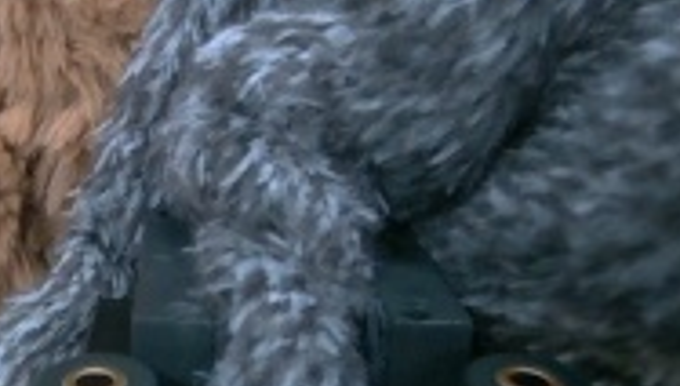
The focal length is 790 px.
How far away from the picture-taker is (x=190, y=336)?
7.5 centimetres

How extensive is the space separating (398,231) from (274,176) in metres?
0.017

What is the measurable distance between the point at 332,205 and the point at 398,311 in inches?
0.49

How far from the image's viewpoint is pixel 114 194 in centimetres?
9.0

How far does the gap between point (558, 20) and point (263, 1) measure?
0.030 metres

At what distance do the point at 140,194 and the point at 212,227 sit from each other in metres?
0.012

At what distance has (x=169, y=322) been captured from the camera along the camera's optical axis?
7.4 cm

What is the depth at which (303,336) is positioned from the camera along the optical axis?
74 mm

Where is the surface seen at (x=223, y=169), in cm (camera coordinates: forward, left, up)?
(8.4, 1.3, 0.3)

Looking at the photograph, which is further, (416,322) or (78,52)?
(78,52)

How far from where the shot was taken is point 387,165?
0.085 metres

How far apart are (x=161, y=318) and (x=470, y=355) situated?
0.030m

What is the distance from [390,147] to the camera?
3.31 inches

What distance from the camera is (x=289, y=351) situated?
0.073 metres

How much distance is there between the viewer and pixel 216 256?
81mm

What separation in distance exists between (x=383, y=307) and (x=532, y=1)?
0.032 meters

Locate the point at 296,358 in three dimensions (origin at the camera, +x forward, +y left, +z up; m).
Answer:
(0.073, 0.004, -0.015)

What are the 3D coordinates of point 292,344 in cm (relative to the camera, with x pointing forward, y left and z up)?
(7.4, 0.5, -1.4)

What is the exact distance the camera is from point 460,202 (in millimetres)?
89
